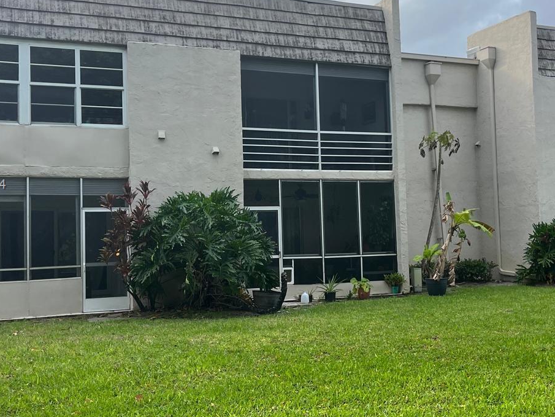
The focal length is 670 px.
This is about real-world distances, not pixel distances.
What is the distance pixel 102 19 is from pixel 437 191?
9028 millimetres

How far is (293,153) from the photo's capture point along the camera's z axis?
15.5 meters

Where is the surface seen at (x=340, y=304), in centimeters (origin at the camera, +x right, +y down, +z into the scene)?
(130, 199, 1395)

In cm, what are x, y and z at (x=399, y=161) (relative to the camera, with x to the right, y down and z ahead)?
(294, -114, 1600)

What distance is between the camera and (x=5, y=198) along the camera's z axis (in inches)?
527

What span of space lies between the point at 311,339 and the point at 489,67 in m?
11.8

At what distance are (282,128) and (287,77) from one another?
124 centimetres

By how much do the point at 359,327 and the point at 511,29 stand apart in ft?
36.7

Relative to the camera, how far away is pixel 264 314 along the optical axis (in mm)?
12827

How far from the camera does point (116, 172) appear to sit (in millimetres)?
14028

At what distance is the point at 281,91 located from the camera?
15577 millimetres

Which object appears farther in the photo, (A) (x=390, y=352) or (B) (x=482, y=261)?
(B) (x=482, y=261)

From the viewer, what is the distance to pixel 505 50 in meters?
18.0

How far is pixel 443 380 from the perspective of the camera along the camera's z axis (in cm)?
662

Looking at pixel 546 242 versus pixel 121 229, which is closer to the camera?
pixel 121 229

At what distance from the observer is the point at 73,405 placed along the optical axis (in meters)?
6.06

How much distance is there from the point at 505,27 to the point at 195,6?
8.62 metres

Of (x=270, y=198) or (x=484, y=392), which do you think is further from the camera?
(x=270, y=198)

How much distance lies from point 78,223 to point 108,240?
1131 millimetres

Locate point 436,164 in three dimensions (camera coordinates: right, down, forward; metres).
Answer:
(4.26, -1.18, 17.82)

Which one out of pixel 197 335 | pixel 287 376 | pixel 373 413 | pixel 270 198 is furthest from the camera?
pixel 270 198

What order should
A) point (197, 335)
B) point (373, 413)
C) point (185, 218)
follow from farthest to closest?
1. point (185, 218)
2. point (197, 335)
3. point (373, 413)

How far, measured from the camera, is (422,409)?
18.6ft
